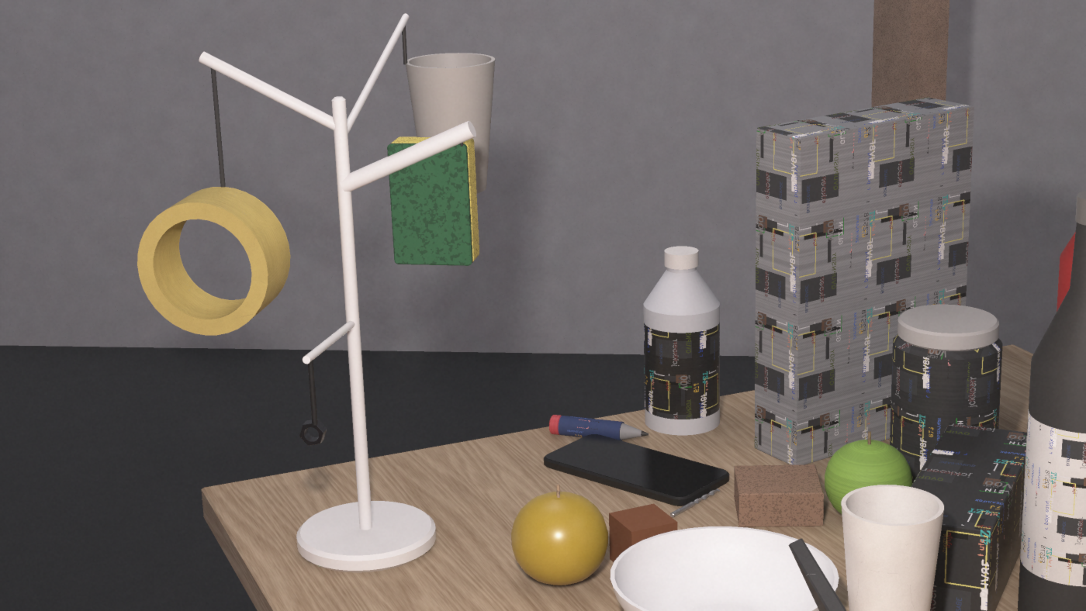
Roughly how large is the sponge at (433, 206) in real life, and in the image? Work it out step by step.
Actual size ≈ 8.1 cm
Opposite edges: (431, 156), (436, 265)
Size in the image = √((436 - 431)² + (265 - 156)²) = 109 px
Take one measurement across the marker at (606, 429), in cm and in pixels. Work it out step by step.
Actual size ≈ 8.9 cm
Opposite edges: (549, 424), (648, 434)
Size in the image = √((648 - 549)² + (434 - 424)²) = 100 px
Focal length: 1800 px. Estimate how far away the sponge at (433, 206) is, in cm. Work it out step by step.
Depth = focal length × actual size / size in the image = 1800 × 8.1 / 109 = 133.8 cm
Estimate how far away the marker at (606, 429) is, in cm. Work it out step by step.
Depth = focal length × actual size / size in the image = 1800 × 8.9 / 100 = 160.2 cm
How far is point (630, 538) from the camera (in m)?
1.325
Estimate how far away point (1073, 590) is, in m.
1.215
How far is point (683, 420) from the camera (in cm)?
159.9
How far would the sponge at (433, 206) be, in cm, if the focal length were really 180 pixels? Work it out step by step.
Depth = focal length × actual size / size in the image = 180 × 8.1 / 109 = 13.4 cm
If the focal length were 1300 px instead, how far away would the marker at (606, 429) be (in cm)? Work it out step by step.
Depth = focal length × actual size / size in the image = 1300 × 8.9 / 100 = 115.7 cm
